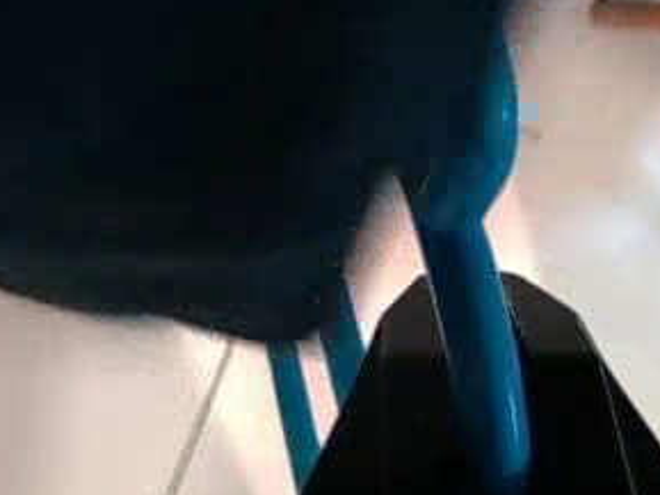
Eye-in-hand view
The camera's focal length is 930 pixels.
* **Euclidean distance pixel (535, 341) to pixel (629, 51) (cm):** 74.5
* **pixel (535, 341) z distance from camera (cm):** 8.2
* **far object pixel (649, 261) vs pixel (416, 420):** pixel (649, 261)
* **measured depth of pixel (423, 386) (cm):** 7.8
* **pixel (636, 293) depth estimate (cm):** 80.6
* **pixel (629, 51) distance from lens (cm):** 76.5
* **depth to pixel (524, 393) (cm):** 7.6
